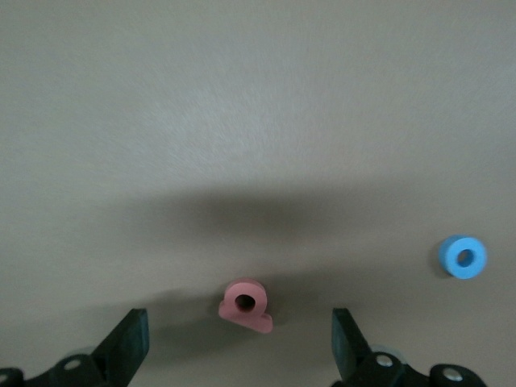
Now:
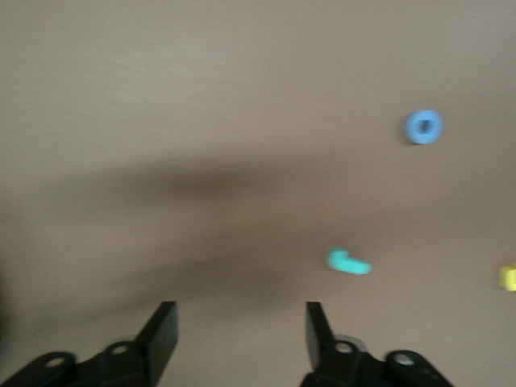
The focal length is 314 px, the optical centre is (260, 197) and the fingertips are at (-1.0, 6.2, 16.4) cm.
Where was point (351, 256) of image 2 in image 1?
out of view
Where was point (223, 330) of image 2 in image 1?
out of view
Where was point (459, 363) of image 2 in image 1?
out of view
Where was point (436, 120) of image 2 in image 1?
[479, 252]
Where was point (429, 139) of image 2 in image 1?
[467, 273]
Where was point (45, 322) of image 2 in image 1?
out of view
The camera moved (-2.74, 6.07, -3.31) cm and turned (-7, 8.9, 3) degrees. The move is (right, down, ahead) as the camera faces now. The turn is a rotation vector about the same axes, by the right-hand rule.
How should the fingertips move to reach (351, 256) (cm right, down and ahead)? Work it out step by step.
Same point in image 1: out of view, so can't triangulate
Depth by eye ≈ 25.0 cm
Right of the camera = (x - centre x) * depth / focal length = (351 - 260) * 25.0 / 314 = 7.2 cm
Down from the camera = (y - centre y) * depth / focal length = (256 - 197) * 25.0 / 314 = 4.7 cm
Offset = (right, down, depth) - fingertips = (7.2, 4.7, 25.0) - (-1.0, 6.2, 16.4) = (8.2, -1.5, 8.6) cm
Between the fingers? no
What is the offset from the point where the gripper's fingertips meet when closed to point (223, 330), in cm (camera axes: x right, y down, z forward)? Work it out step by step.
Same point in image 1: out of view, so can't triangulate
Depth by eye ≈ 23.8 cm
Right of the camera = (x - centre x) * depth / focal length = (223 - 260) * 23.8 / 314 = -2.8 cm
Down from the camera = (y - centre y) * depth / focal length = (330 - 197) * 23.8 / 314 = 10.1 cm
Offset = (right, down, depth) - fingertips = (-2.8, 10.1, 23.8) - (-1.0, 6.2, 16.4) = (-1.8, 3.9, 7.4) cm
Between the fingers? no
